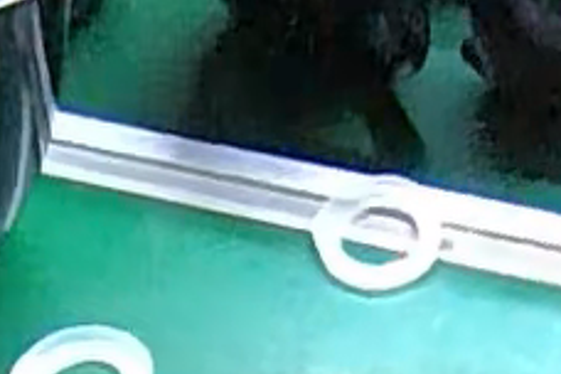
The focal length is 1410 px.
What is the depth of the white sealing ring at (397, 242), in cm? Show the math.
Endpoints: (310, 238), (444, 238)
True size ≈ 6.3 cm
Size in pixels = 444 - 310 = 134 px
Depth = focal length · true size / size in pixels = 1410 · 6.3 / 134 = 66.3 cm
